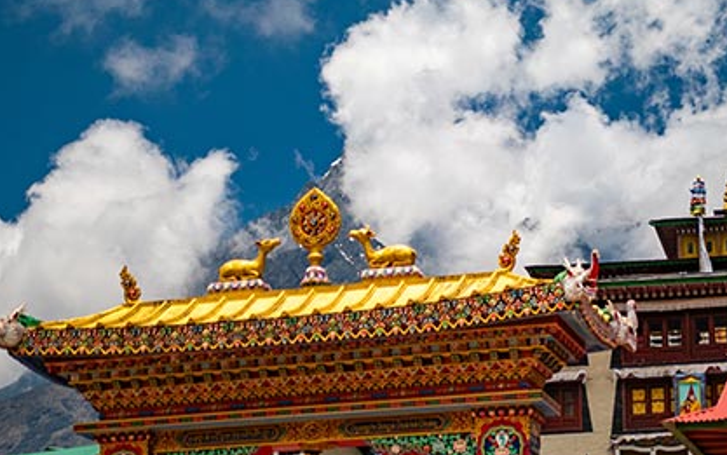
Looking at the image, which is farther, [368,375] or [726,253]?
[726,253]

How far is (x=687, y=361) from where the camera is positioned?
2038 inches

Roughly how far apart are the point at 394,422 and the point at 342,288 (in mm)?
2339

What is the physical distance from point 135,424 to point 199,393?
1.07 m

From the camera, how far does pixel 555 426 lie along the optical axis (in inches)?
2080

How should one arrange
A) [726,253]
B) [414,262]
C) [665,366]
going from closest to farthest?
[414,262]
[665,366]
[726,253]

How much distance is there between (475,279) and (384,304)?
134cm

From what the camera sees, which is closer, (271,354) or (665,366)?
(271,354)

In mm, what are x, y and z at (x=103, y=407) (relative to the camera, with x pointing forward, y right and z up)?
(23230, -3651, -2536)

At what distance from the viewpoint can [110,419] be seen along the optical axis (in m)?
23.2

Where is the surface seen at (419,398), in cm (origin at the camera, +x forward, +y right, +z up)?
(2151, 73, -226)

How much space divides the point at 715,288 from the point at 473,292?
104 ft

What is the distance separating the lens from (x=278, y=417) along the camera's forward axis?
22.2 m

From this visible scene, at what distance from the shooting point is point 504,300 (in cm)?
2065

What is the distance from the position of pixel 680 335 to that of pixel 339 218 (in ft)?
98.6

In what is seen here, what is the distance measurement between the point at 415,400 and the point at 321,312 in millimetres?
1694

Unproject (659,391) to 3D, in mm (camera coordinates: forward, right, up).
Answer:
(52052, 9577, -5295)

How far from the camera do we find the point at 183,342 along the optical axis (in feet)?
72.1

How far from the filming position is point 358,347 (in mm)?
21525

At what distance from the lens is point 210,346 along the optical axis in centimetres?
2184

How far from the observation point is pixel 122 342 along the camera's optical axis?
73.3 ft

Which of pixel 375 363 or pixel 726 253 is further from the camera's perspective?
pixel 726 253

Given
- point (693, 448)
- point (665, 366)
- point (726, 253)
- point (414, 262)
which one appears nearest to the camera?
point (693, 448)
